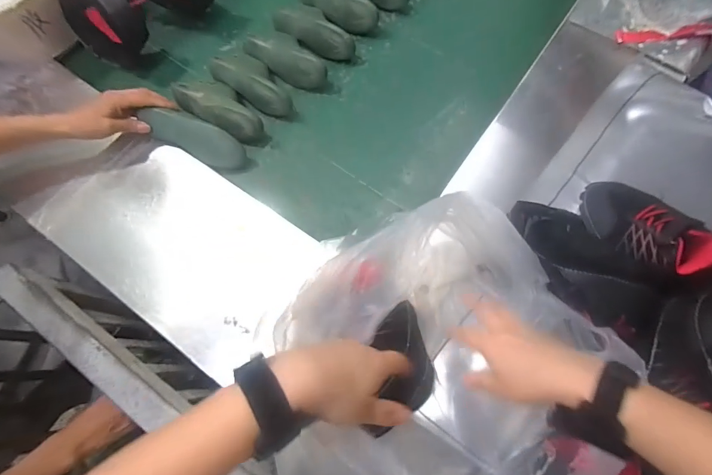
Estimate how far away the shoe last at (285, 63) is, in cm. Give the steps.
Edges: (248, 37), (327, 88)
Physical size ≈ 17.5 cm
Apparent size = √((327 - 248)² + (88 - 37)²) = 94 px
Focal length ≈ 390 px
Depth = focal length × physical size / apparent size = 390 × 17.5 / 94 = 72.6 cm
